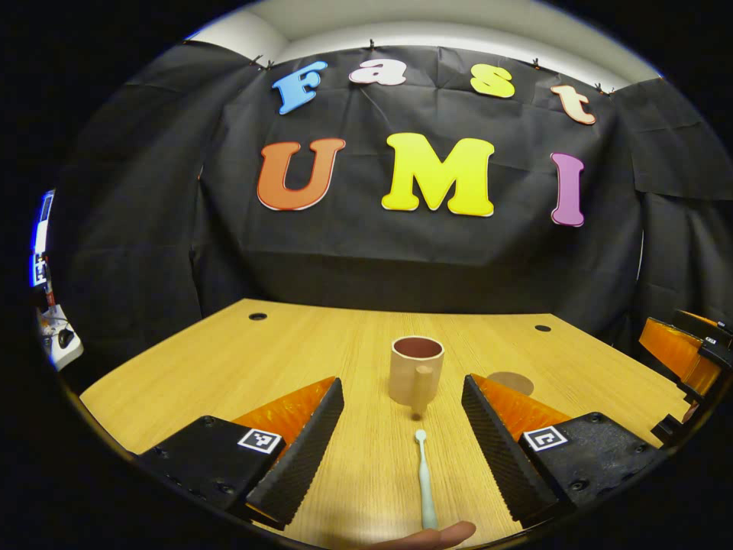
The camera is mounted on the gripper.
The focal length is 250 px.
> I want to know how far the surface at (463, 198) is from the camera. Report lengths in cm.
About 63.4 centimetres.
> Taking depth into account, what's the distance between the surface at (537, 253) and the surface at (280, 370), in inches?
About 30.0 inches.
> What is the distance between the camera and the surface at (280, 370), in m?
About 0.366 metres.
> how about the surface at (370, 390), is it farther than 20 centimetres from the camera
Yes.
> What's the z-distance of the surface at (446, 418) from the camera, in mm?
About 255 millimetres.
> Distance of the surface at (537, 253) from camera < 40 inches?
Yes.
